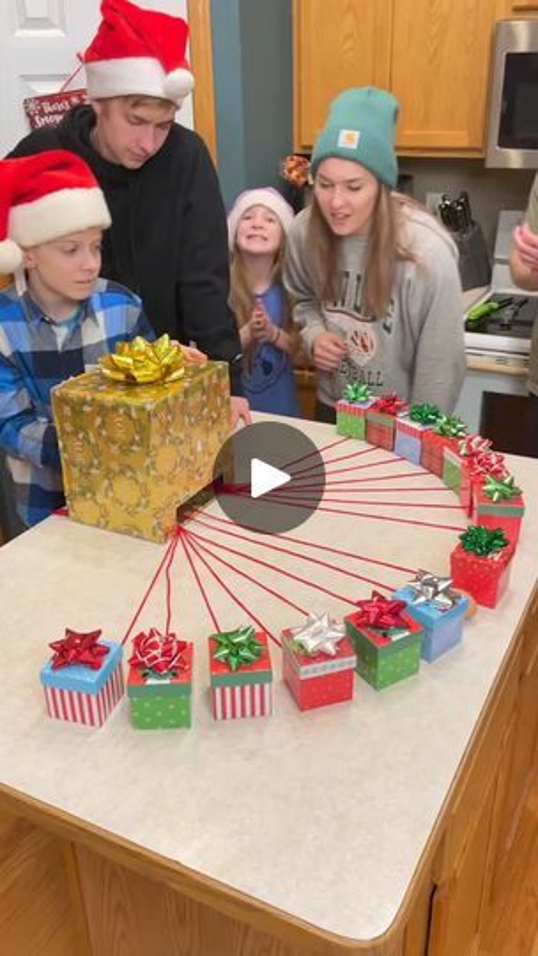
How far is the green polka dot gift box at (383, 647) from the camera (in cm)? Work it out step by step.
Edges: (378, 592), (378, 690)
True size ~ 11.5 cm
Size in pixels = 690 - 592 = 98 px
Focal length ~ 840 px
Depth = focal length * true size / size in pixels = 840 * 11.5 / 98 = 98.6 cm
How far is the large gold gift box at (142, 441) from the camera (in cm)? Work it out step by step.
Edges: (56, 427), (233, 428)
True size ~ 26.8 cm
Size in pixels = sqrt((233 - 56)**2 + (428 - 427)**2) = 177 px
Depth = focal length * true size / size in pixels = 840 * 26.8 / 177 = 127.2 cm
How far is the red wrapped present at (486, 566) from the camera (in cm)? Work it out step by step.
Edges: (481, 525), (482, 607)
True size ~ 10.9 cm
Size in pixels = sqrt((482 - 481)**2 + (607 - 525)**2) = 82 px
Depth = focal length * true size / size in pixels = 840 * 10.9 / 82 = 111.7 cm
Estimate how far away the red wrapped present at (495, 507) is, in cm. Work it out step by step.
Edges: (511, 475), (511, 545)
True size ~ 10.2 cm
Size in pixels = 545 - 475 = 70 px
Depth = focal length * true size / size in pixels = 840 * 10.2 / 70 = 122.4 cm
